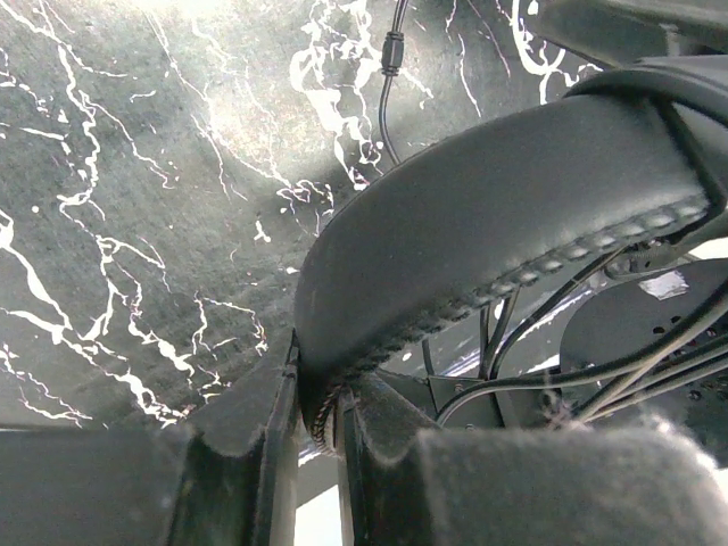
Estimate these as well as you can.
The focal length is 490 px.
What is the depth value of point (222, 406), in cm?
Estimated at 8.4 cm.

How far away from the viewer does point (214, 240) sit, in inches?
Looks like 11.6 in.

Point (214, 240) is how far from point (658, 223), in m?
Estimated: 0.259 m.

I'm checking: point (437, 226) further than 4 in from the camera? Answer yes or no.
No.

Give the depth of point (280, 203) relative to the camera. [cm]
30.2 cm, roughly.

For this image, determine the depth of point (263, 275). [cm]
It's 31.9 cm away.

